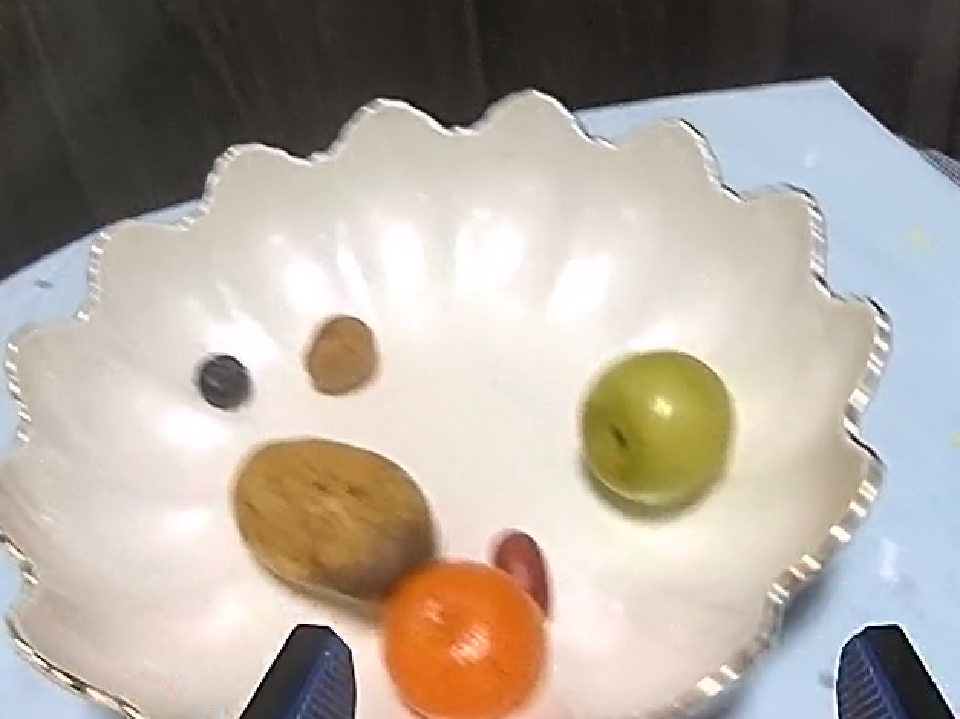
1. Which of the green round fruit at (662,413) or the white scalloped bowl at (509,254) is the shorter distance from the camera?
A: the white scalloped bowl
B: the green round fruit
B
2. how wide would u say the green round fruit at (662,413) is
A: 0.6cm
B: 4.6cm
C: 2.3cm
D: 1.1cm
B
